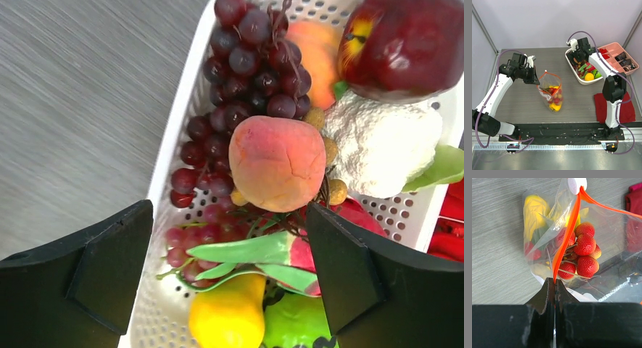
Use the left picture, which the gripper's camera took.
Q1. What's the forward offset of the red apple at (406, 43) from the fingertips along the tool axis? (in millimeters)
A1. 85 millimeters.

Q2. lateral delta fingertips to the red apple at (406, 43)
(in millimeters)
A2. 106 millimeters right.

